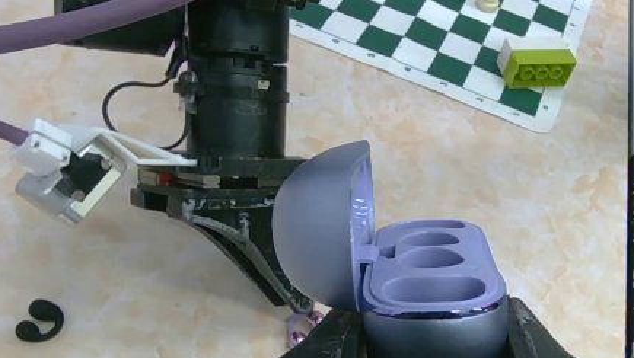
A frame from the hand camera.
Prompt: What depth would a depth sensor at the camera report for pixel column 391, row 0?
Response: 67.1 cm.

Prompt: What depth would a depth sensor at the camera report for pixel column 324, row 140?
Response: 54.0 cm.

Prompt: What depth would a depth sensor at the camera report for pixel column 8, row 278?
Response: 44.3 cm.

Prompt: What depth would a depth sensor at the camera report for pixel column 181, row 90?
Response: 36.8 cm.

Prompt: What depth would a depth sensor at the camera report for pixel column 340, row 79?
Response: 58.9 cm.

